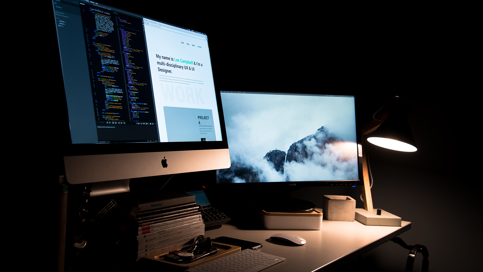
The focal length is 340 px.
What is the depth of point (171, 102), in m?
0.944
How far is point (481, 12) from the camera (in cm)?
146.1
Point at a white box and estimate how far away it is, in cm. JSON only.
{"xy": [291, 220], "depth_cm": 111.8}
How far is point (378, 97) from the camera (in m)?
1.695
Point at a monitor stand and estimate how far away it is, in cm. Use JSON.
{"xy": [285, 203], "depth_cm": 117.6}
